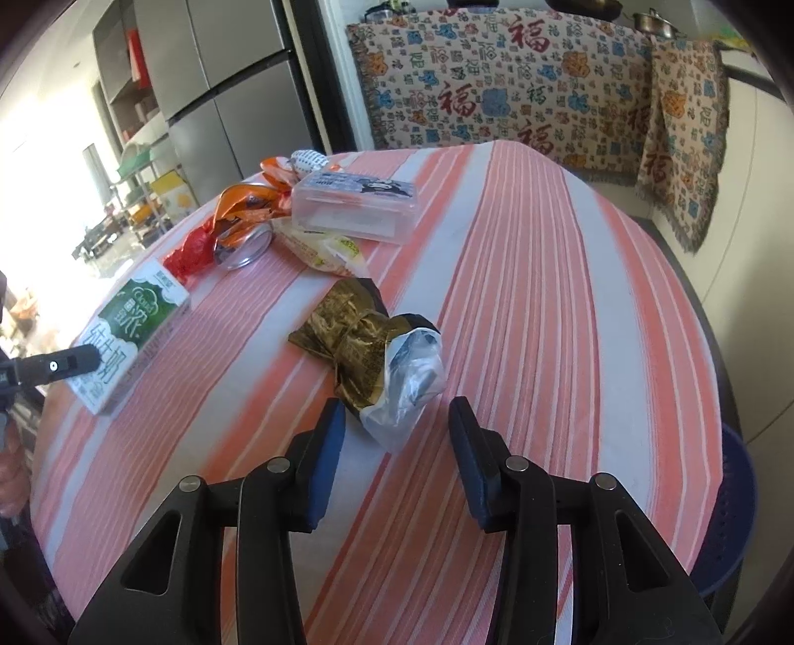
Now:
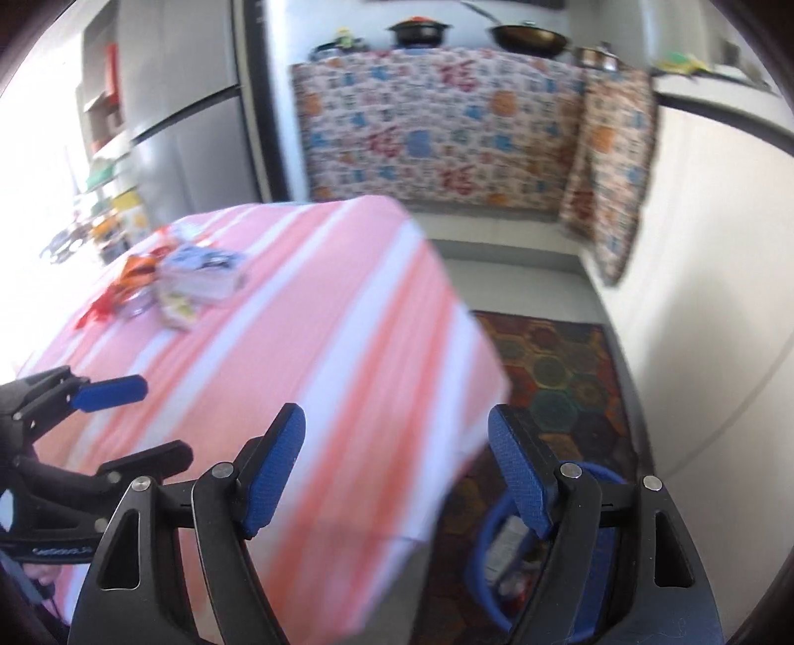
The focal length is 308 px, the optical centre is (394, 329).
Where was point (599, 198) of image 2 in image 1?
[676, 162]
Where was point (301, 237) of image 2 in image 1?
[452, 175]
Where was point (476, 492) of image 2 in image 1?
hidden
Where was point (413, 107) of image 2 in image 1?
[486, 65]
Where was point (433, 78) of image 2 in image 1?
[504, 37]
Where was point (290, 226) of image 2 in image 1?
[427, 166]
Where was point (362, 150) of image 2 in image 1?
[435, 108]
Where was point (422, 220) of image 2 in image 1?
hidden
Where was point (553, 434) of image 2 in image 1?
hidden
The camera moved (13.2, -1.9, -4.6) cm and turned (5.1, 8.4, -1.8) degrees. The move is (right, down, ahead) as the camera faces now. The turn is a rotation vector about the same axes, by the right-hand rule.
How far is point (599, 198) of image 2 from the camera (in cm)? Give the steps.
Same point in image 1: (676, 162)
Lens distortion: too large to triangulate
Estimated depth ≈ 66.2 cm
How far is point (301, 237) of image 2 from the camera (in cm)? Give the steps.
Same point in image 1: (452, 175)
Lens distortion: too large to triangulate
Estimated depth ≈ 34.6 cm
